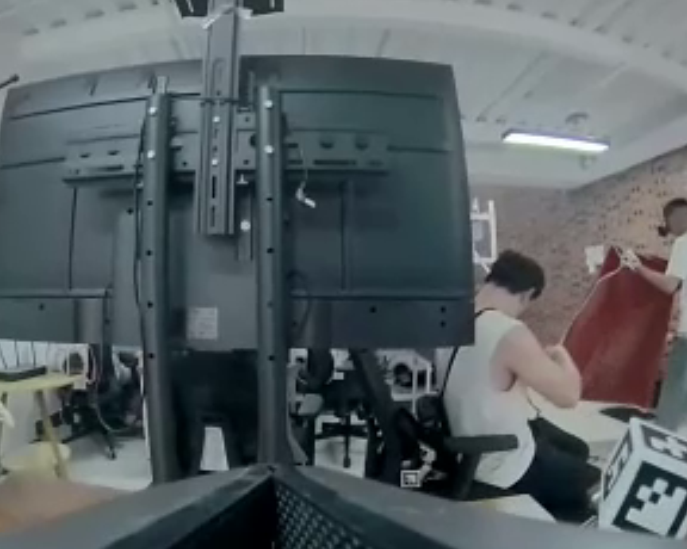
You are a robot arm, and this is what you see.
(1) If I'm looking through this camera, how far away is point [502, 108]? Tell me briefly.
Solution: The depth of point [502, 108] is 3.49 metres.
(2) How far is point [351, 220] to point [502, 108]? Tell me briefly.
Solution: Measured point to point, point [351, 220] and point [502, 108] are 3.56 metres apart.
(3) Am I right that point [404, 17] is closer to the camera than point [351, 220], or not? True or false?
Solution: false
